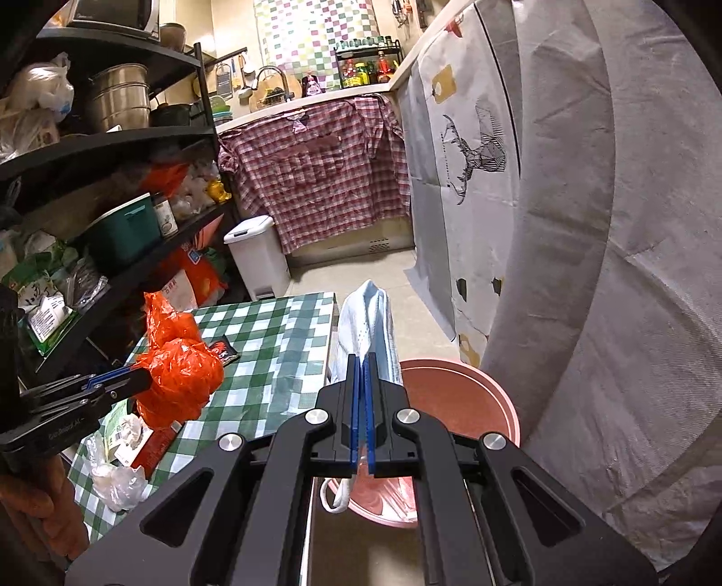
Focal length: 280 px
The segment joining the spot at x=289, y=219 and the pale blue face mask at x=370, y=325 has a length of 117.1 centimetres.
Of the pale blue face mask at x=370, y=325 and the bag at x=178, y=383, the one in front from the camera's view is the pale blue face mask.
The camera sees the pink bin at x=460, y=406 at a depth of 39.0 centimetres.
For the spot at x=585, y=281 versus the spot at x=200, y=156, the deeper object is the spot at x=200, y=156.
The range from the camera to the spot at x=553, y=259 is 23.9 centimetres.
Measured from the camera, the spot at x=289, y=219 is 120.0 centimetres away.
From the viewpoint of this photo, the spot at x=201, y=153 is 101.7 centimetres away.
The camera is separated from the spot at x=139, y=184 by 65.6 centimetres.
